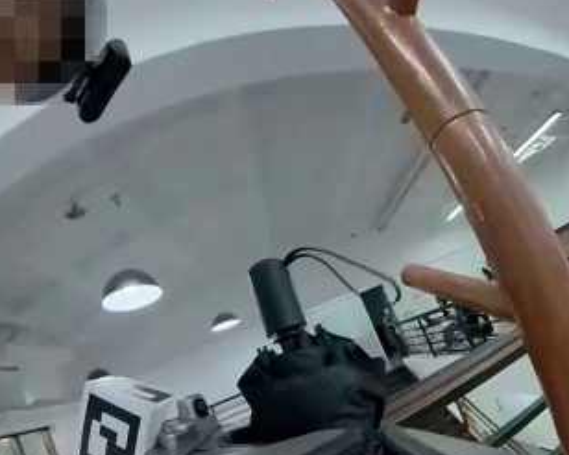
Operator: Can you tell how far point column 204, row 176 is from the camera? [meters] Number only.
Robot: 4.03
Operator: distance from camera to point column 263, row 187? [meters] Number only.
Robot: 4.62
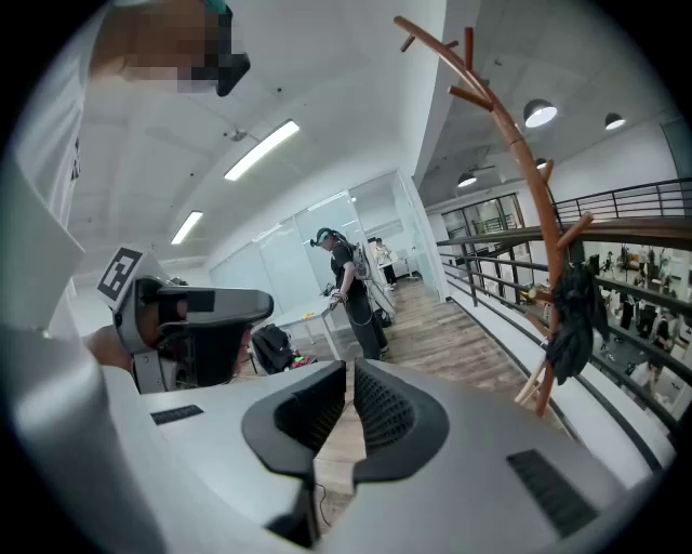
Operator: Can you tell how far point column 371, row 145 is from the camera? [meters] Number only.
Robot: 2.60
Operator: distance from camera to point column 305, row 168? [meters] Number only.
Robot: 2.94
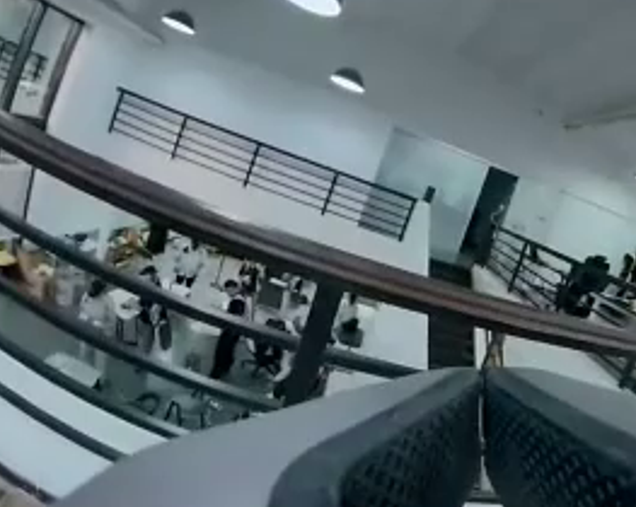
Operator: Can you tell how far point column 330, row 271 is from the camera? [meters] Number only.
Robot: 0.91
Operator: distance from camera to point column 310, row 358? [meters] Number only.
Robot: 0.95
